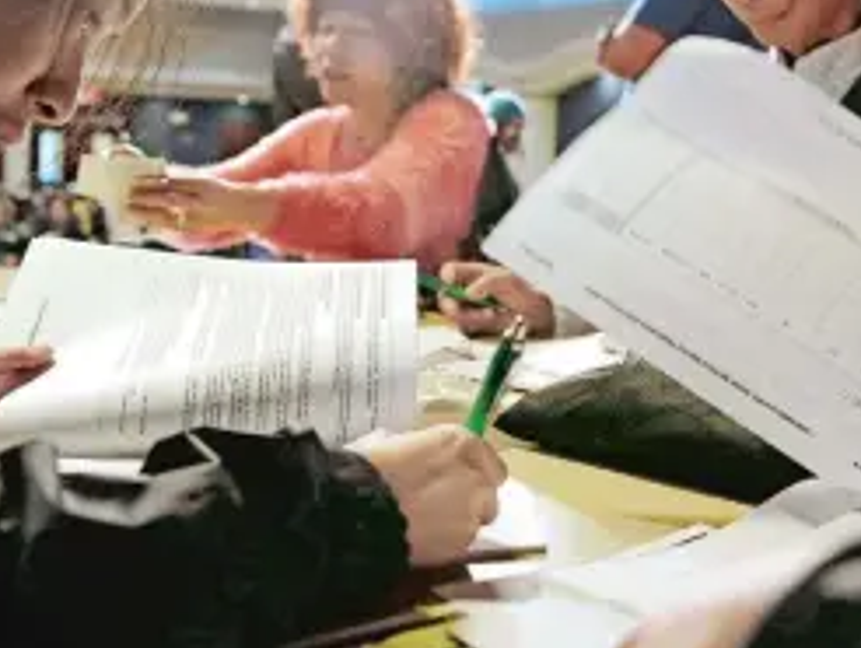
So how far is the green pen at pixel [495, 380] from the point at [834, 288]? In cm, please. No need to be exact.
Somewhere around 27cm.
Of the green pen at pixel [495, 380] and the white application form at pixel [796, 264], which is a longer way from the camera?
The more distant is the green pen.
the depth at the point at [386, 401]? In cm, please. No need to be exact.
Around 98cm.
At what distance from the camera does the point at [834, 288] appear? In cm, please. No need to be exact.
I'd estimate 86cm.
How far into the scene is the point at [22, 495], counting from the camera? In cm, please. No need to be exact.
Estimated at 72cm.
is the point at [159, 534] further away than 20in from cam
yes
